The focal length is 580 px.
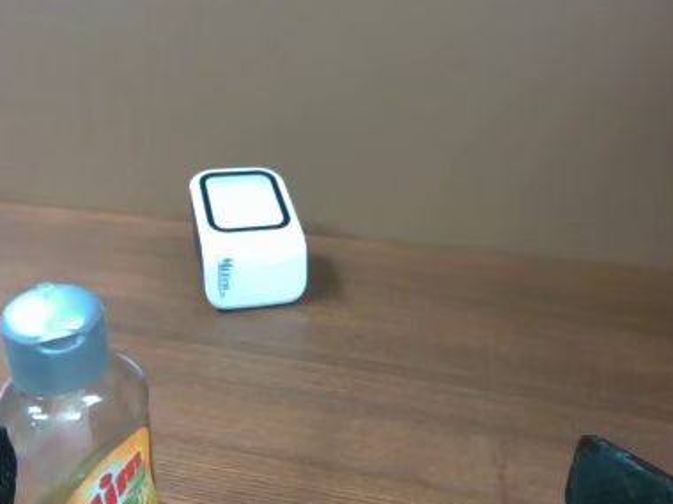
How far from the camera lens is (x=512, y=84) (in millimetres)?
557

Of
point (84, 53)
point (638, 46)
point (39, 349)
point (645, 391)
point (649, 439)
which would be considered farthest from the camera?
point (84, 53)

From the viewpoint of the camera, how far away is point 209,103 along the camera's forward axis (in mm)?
595

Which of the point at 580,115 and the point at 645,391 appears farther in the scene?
the point at 580,115

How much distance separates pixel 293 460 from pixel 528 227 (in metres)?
0.389

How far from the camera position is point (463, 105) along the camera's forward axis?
0.570 meters

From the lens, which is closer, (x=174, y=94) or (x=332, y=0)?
(x=332, y=0)

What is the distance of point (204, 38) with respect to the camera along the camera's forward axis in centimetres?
56.6

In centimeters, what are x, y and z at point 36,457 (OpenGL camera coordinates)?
(-9.8, -6.7, -17.9)

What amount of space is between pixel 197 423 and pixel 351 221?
1.073 feet

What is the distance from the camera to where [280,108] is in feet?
1.936

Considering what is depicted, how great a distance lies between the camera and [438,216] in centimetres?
62.5

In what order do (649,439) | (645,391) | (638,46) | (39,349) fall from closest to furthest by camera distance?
(39,349) → (649,439) → (645,391) → (638,46)

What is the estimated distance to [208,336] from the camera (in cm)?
45.2

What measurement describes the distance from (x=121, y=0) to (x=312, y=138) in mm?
236

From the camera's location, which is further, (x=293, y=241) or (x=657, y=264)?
(x=657, y=264)

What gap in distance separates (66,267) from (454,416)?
380 millimetres

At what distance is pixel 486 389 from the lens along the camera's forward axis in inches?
16.54

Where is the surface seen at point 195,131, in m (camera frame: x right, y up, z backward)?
(-0.152, 0.130, -0.610)

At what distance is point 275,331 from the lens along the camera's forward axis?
46.8 centimetres

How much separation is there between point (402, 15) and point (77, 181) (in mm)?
407

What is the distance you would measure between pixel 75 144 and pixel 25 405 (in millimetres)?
524

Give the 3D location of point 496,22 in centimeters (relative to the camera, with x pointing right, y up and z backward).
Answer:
(14.5, 20.9, -53.4)
